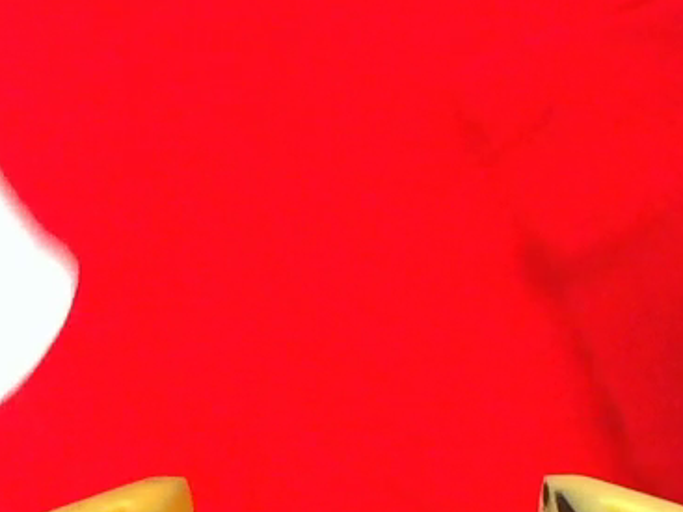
Query: Give me the direct distance from point (544, 367) to point (281, 190). Use millimeters. Number only.
Result: 116
Query: How far back from the lens is point (281, 190) (millimeters)? Number only.
Result: 277
Query: depth of point (308, 272)
Use millimeters. Number only.
Result: 270
Query: From the camera, how far is point (12, 222) (millimeters)? Number only.
Result: 286
Query: Tell me the distance from the camera to point (492, 494). Use millimeters. Number only.
Result: 251
